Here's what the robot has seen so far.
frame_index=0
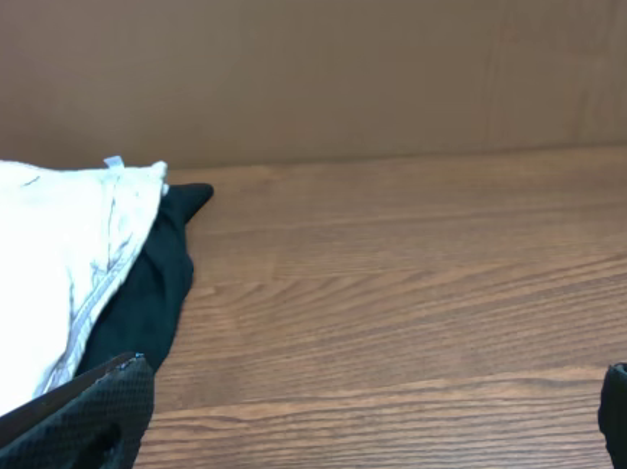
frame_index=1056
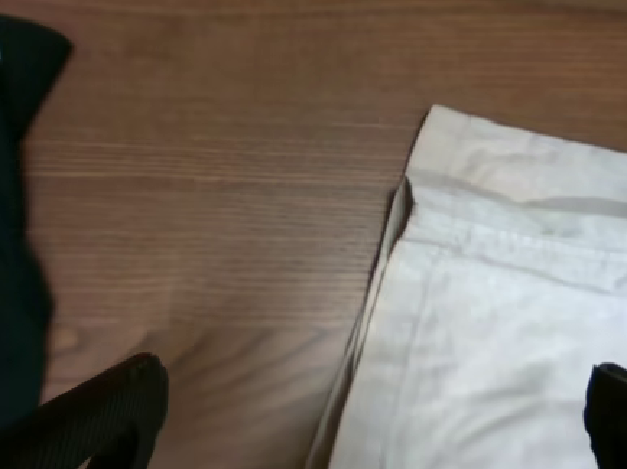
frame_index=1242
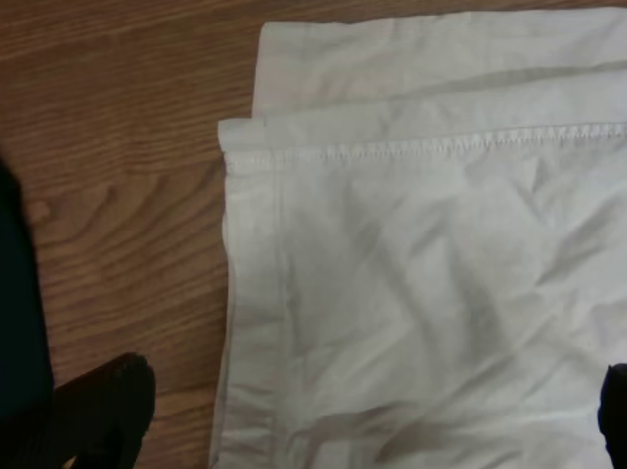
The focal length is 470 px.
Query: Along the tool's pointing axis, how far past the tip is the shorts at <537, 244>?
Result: 16.3 cm
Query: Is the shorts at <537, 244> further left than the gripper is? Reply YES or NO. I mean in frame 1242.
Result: NO
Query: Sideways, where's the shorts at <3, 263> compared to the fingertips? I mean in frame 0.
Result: 26.4 cm to the left
